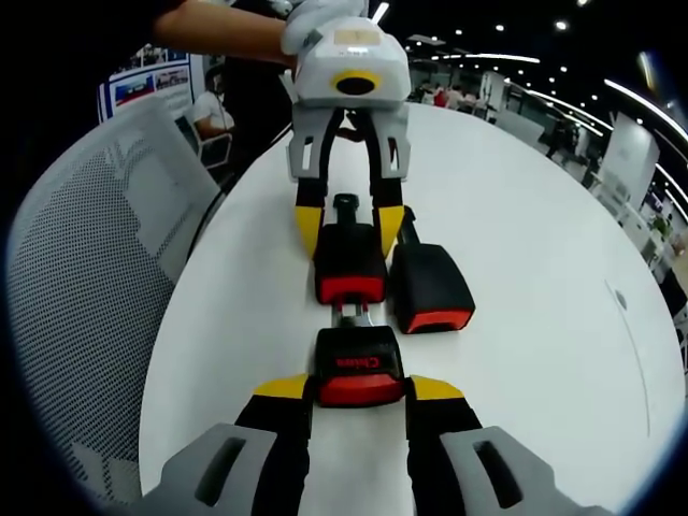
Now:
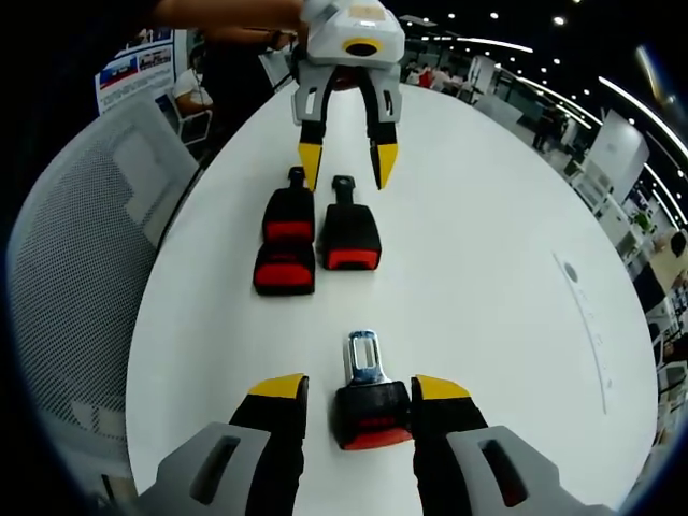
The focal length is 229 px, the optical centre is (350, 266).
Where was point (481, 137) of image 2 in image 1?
[512, 156]
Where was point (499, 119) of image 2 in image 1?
[521, 136]
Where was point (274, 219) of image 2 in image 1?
[331, 262]
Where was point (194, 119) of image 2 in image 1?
[213, 143]
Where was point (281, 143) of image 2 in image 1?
hidden
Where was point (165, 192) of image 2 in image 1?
[181, 218]
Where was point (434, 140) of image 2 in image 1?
[474, 161]
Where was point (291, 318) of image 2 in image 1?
hidden
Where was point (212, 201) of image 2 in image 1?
[239, 232]
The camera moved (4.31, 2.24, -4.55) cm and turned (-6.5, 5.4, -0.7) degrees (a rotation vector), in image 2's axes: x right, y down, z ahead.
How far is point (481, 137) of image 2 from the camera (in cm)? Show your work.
Same point in image 1: (512, 156)
Lens distortion: too large to triangulate
Depth ≈ 60.0 cm
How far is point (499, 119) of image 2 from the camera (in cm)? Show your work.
Same point in image 1: (521, 136)
Lens distortion: too large to triangulate
Depth ≈ 97.1 cm
